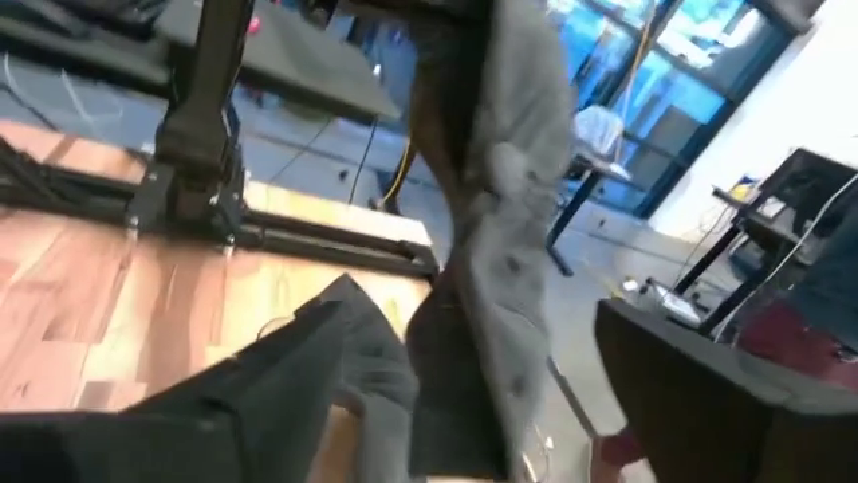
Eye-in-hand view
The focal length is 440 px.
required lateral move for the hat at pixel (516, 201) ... Right
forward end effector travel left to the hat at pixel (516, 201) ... 63 millimeters
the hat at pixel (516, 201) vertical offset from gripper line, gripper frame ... 12 millimeters up
